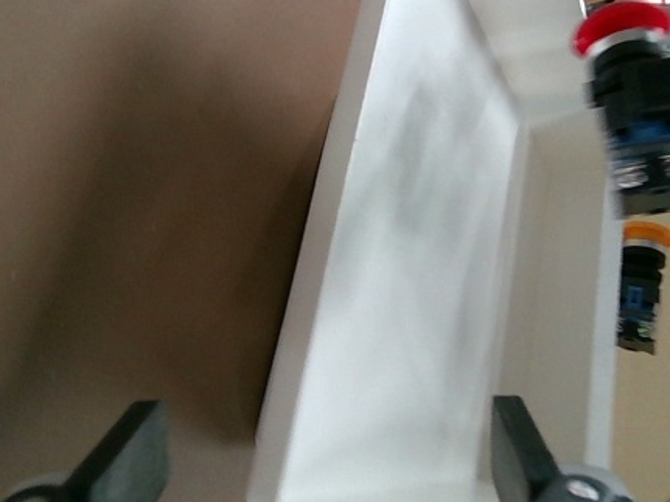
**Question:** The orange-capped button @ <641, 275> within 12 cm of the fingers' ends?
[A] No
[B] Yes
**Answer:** A

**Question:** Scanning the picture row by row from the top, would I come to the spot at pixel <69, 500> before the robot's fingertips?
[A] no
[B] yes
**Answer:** A

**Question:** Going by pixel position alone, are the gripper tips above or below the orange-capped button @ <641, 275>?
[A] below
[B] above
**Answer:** A

